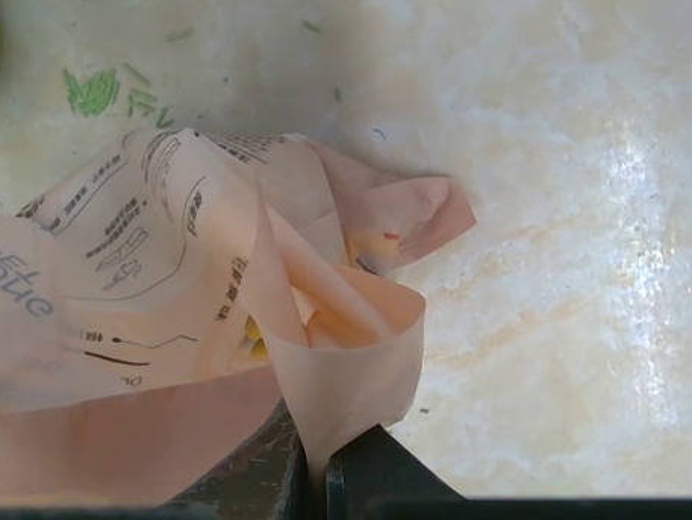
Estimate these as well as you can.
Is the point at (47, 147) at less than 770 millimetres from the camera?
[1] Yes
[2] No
1
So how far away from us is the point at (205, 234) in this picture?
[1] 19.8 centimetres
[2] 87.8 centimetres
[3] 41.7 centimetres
1
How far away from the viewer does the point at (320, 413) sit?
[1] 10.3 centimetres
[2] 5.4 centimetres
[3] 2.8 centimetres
1
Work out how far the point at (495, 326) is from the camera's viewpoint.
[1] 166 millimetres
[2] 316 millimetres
2
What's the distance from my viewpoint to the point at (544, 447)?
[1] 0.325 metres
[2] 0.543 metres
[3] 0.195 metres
1
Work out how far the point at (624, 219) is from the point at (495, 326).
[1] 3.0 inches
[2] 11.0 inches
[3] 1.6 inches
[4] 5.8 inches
1
